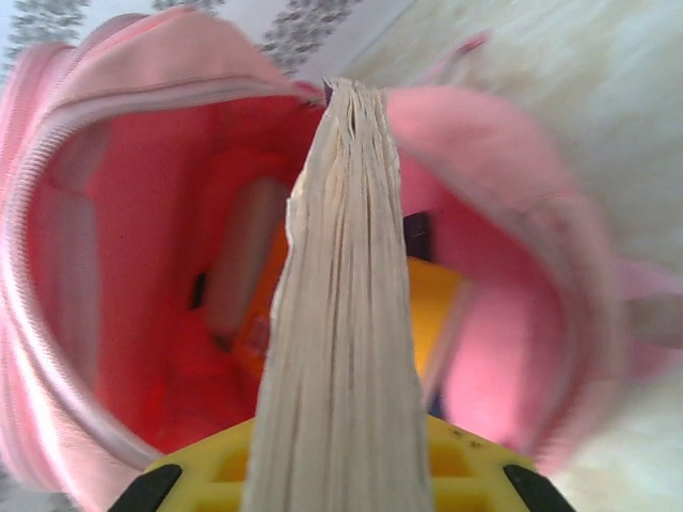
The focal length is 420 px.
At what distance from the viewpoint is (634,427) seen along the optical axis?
211mm

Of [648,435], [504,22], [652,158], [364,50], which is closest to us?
[648,435]

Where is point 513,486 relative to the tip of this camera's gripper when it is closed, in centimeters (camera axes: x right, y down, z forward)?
(2.3, -0.4, -3.5)

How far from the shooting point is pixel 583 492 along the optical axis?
219mm

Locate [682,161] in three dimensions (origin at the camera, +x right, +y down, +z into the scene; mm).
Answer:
(191, -56, 233)

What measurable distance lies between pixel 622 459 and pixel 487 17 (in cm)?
38.1

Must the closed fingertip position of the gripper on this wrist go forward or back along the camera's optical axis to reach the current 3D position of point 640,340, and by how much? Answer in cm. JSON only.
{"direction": "forward", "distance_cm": 12.7}

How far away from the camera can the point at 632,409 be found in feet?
0.704

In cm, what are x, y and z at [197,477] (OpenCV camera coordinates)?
(-2.1, 3.2, 6.1)

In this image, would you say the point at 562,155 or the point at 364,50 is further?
the point at 364,50

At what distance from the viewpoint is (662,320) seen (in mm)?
216

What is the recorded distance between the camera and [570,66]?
30.9 cm

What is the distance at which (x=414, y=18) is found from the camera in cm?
49.5

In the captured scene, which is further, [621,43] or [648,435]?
[621,43]

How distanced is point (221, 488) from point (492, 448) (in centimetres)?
4.2

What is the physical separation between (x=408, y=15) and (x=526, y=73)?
9.25 inches

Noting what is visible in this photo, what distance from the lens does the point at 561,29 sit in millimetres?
325

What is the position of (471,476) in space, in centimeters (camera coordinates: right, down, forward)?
(1.9, 3.1, 6.0)

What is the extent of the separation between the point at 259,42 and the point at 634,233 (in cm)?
54.2

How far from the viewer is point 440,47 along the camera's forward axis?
0.438 meters

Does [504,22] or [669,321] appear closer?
[669,321]

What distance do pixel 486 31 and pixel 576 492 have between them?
1.244 ft

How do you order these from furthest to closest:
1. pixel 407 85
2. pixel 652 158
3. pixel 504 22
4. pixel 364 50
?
pixel 364 50 → pixel 407 85 → pixel 504 22 → pixel 652 158

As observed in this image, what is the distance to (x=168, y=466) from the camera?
0.064 meters

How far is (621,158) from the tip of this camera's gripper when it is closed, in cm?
26.0

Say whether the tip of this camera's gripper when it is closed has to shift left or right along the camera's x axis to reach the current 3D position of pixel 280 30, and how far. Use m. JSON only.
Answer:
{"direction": "left", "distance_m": 0.086}

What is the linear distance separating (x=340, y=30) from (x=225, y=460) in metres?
0.619
